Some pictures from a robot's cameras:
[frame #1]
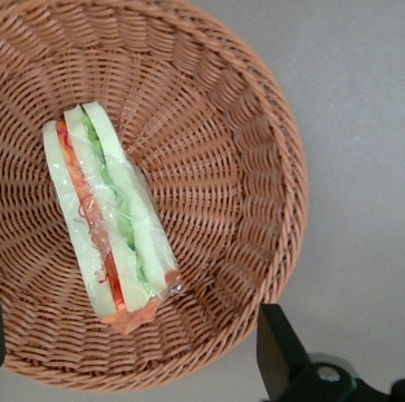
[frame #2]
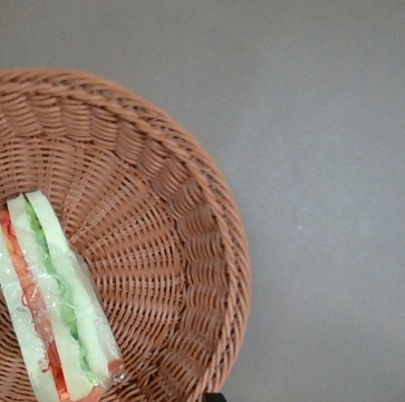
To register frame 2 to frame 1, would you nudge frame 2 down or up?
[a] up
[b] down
a

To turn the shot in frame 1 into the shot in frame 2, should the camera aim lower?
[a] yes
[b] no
b

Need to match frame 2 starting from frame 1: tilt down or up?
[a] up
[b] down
a

